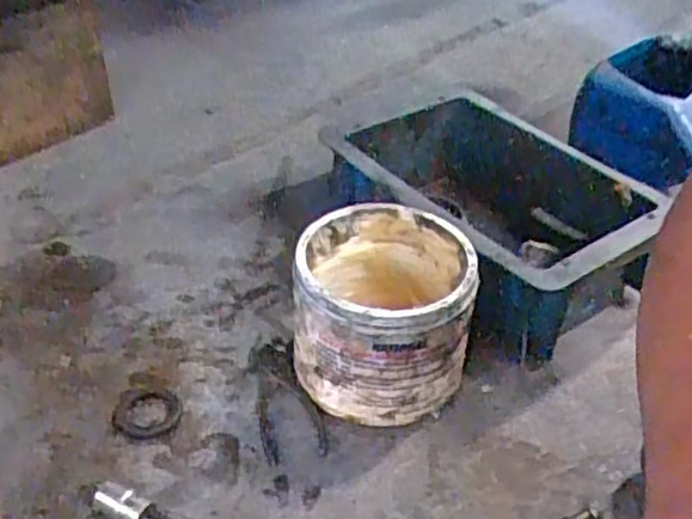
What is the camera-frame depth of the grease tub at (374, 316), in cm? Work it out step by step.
Opposite edges: (384, 203), (384, 427)
Real span across the view ≈ 20.0 cm
Apparent span = 427 - 203 = 224 px
Focal length ≈ 780 px
Depth = focal length × real span / apparent span = 780 × 20.0 / 224 = 69.6 cm
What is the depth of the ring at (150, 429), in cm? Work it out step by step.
Opposite edges: (112, 415), (181, 415)
Real span across the view ≈ 6.0 cm
Apparent span = 181 - 112 = 69 px
Depth = focal length × real span / apparent span = 780 × 6.0 / 69 = 67.8 cm
